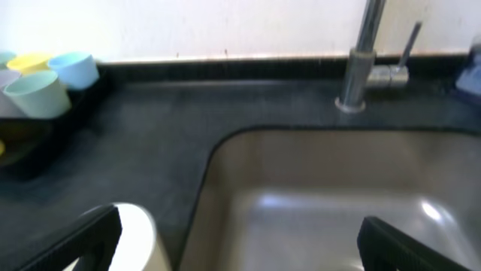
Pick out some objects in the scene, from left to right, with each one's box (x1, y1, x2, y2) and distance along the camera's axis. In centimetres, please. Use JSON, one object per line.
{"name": "black tray", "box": [0, 71, 113, 181], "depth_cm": 34.5}
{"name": "light green cup", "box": [4, 71, 71, 119], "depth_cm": 38.3}
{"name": "yellow cup", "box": [7, 53, 52, 75], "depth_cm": 47.1}
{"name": "light blue cup", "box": [47, 52, 99, 90], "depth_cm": 45.3}
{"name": "white cup", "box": [109, 202, 171, 271], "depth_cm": 17.9}
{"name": "metal sink", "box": [180, 130, 481, 271], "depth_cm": 47.6}
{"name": "chrome faucet", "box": [335, 0, 422, 114], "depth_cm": 36.7}

